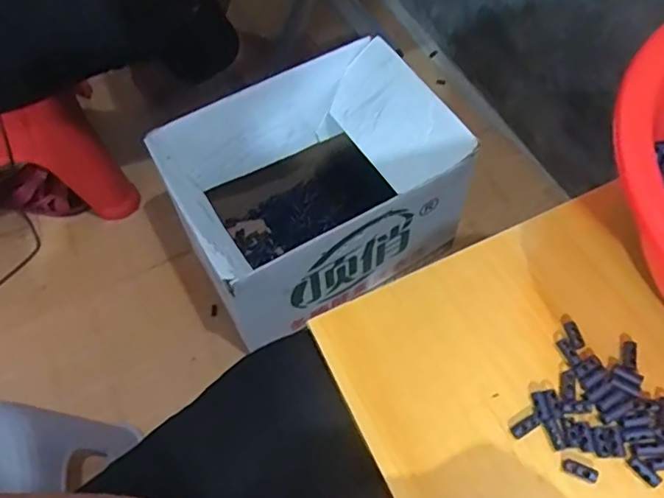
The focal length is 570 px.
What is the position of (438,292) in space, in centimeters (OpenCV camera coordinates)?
(7.6, 3.1, 40.5)

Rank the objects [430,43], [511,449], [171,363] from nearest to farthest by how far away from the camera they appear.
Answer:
[511,449] < [171,363] < [430,43]

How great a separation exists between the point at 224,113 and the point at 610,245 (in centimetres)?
59.2

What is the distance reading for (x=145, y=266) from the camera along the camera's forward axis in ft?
3.396

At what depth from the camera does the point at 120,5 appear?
0.744 meters

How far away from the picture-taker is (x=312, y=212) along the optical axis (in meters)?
1.028

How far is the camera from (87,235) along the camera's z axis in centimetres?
107.8

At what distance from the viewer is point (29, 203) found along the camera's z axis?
1.159m

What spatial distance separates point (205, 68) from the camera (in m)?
1.190

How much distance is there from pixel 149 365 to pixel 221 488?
24.65 inches

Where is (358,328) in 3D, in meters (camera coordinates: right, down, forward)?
(0.018, 0.055, 0.395)

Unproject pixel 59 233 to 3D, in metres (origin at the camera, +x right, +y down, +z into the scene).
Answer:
(-0.522, -0.029, 1.088)

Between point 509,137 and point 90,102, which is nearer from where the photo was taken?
point 509,137

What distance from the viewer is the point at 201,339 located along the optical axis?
963mm

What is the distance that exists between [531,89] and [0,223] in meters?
1.033

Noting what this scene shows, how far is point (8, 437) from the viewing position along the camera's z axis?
0.583 m

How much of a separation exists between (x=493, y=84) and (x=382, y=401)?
0.917 metres

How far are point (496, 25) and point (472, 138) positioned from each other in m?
0.397

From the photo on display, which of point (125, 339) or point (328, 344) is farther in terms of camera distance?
point (125, 339)

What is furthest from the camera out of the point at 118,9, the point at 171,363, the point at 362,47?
the point at 171,363

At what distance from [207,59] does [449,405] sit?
100.2 cm

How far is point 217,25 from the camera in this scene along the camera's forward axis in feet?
3.497

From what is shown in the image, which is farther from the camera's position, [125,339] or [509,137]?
[509,137]
